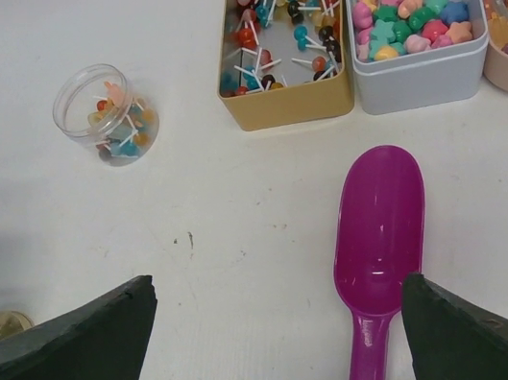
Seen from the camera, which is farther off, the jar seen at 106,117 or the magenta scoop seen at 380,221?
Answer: Farther: the jar
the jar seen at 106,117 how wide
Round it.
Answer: About 10 centimetres, judging by the image.
